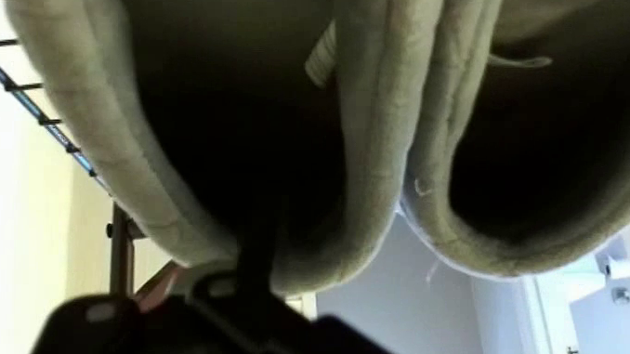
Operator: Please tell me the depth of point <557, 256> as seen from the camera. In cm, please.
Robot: About 18 cm from the camera.
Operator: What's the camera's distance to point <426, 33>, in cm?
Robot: 13 cm, roughly.
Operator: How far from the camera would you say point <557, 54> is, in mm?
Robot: The depth is 175 mm.
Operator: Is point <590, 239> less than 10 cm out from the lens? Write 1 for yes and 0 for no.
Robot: 0
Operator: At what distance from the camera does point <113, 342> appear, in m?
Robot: Roughly 0.10 m from the viewpoint.
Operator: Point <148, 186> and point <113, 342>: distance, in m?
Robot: ~0.06 m
